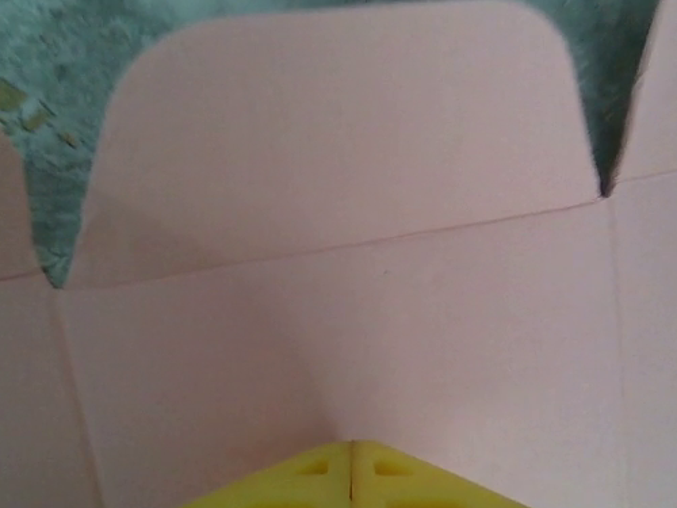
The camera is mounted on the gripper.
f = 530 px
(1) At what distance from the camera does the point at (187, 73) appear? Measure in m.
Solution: Looks like 0.088 meters.
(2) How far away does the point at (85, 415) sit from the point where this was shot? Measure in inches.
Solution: I'd say 3.5 inches.
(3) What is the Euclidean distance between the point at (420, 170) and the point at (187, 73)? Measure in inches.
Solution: About 1.7 inches.
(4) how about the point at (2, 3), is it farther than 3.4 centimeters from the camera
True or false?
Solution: true
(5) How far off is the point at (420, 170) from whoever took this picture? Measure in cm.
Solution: Roughly 10.0 centimeters from the viewpoint.
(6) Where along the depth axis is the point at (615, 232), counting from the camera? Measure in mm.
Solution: It's about 112 millimeters away.
